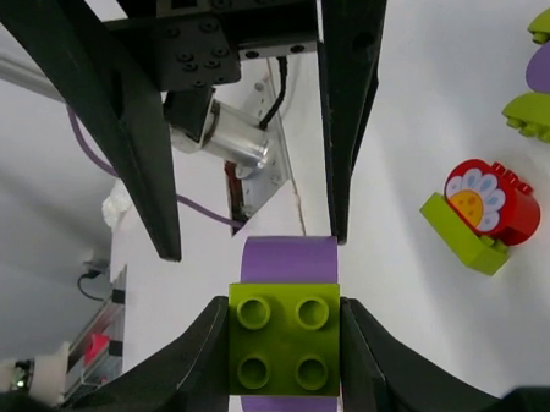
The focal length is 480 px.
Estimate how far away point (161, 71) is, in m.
0.203
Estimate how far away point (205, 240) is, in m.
0.702
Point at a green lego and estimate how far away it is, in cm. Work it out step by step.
Position in the image: (284, 325)
Edge pixels: (284, 284), (284, 395)
Apparent span = 395 - 284 = 111 px
Actual span ≈ 3.1 cm
Depth = focal length * actual span / apparent span = 480 * 3.1 / 111 = 13.4 cm
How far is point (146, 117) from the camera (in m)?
0.188
